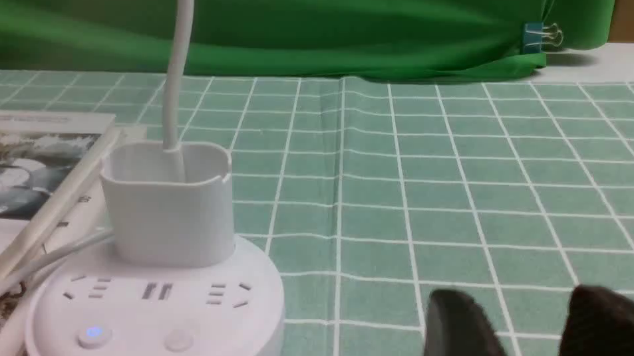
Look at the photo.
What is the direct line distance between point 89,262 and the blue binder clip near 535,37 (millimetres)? 437 millimetres
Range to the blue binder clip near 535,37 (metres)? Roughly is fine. 0.57 metres
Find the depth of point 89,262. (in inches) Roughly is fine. 14 inches
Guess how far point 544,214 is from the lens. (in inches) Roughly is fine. 17 inches
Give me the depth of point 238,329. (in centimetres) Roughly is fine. 30 centimetres
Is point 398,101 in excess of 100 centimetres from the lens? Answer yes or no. no
